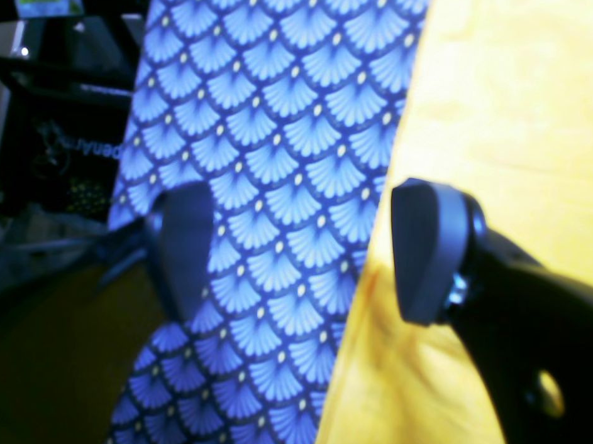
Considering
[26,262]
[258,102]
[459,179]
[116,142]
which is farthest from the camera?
[26,262]

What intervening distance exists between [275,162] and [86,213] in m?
0.78

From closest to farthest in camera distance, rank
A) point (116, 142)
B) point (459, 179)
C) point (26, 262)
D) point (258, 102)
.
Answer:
point (459, 179) < point (258, 102) < point (116, 142) < point (26, 262)

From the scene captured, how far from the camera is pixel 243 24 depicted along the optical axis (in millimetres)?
210

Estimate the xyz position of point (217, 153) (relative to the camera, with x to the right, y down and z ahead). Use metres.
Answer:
(-0.048, -0.042, 0.211)

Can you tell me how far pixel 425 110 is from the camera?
0.549 feet

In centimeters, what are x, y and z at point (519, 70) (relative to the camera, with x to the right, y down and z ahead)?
(10.3, -7.0, 15.5)

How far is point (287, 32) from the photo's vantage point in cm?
20.0

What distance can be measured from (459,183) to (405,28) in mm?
85

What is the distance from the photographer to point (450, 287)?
3.08 inches

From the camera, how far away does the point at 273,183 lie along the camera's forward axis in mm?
197

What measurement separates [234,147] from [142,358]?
0.492ft

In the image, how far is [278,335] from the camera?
0.19 m

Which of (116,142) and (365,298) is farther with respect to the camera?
(116,142)

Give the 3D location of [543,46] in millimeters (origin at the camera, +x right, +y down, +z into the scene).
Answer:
(113, -80, 153)

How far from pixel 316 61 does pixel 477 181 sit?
0.354 ft

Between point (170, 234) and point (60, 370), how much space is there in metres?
0.04

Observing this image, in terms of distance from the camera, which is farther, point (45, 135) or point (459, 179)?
point (45, 135)

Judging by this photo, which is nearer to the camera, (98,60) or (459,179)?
(459,179)

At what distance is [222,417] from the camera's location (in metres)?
0.20

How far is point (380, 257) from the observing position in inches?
6.58

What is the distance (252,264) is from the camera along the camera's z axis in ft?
0.66
